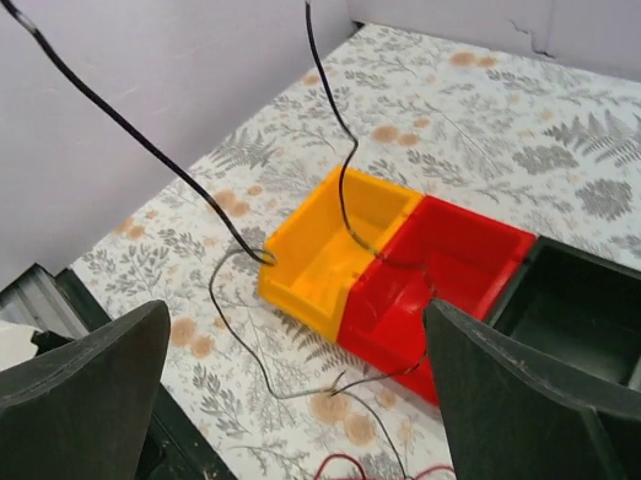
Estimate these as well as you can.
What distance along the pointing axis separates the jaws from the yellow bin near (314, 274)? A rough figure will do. 0.28 metres
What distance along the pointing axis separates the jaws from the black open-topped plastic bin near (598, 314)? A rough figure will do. 0.17 metres
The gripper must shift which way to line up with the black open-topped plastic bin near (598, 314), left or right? right
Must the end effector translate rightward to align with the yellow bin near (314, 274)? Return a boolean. true
